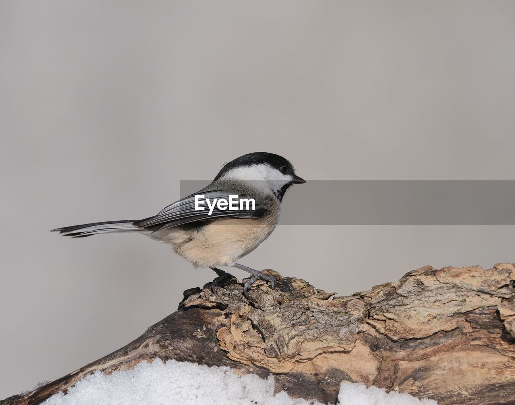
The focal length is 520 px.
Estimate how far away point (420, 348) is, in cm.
19.4
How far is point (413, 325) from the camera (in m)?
0.195
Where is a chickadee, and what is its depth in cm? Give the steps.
Location: (215, 220)
Edge pixels: (52, 230), (303, 180)
Apparent span = sqrt((303 - 52)**2 + (230 - 180)**2) = 256 px
True span ~ 12.4 cm
Distance from the camera = focal length * true span / apparent span = 520 * 12.4 / 256 = 25.2 cm
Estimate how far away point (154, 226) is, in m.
0.245
